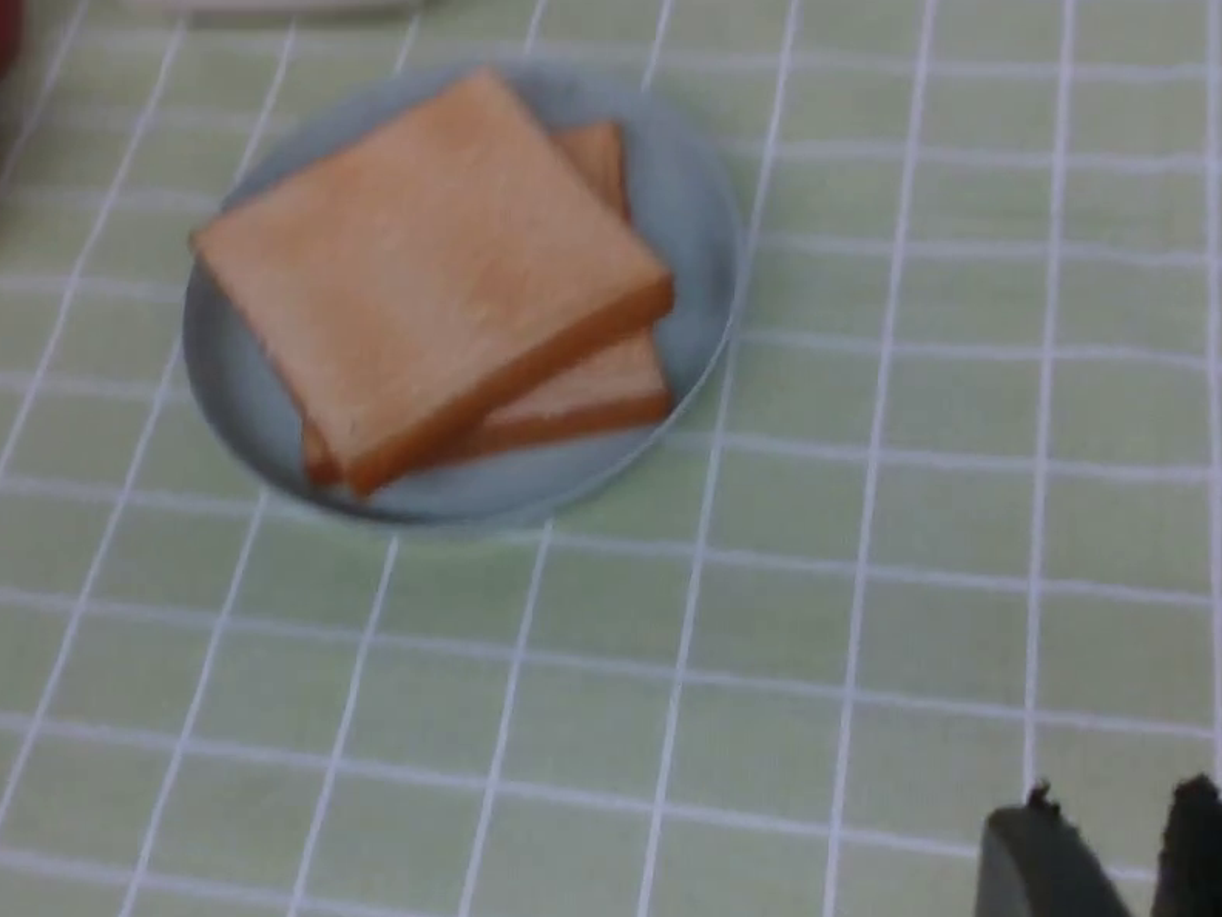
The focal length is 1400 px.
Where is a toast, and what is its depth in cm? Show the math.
Position in the image: (432, 270)
Endpoints: (274, 367), (586, 178)
Size in pixels = sqrt((586 - 274)**2 + (367 - 178)**2) = 365 px
Real size ~ 11.7 cm
Depth = focal length * real size / size in pixels = 1400 * 11.7 / 365 = 44.9 cm
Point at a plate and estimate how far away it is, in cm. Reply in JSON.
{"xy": [508, 490], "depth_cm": 44.1}
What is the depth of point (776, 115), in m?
0.50
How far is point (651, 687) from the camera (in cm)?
40.4
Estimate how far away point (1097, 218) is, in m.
0.45
